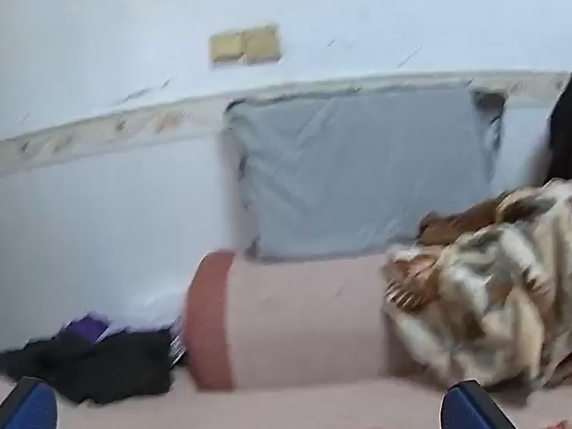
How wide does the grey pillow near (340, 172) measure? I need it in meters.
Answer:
Best guess: 0.332 meters.
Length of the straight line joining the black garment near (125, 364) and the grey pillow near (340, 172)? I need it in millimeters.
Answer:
My estimate is 566 millimeters.
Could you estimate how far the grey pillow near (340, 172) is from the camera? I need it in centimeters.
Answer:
Roughly 93.2 centimeters.
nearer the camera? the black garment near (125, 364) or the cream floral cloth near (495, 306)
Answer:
The cream floral cloth is the nearer one.
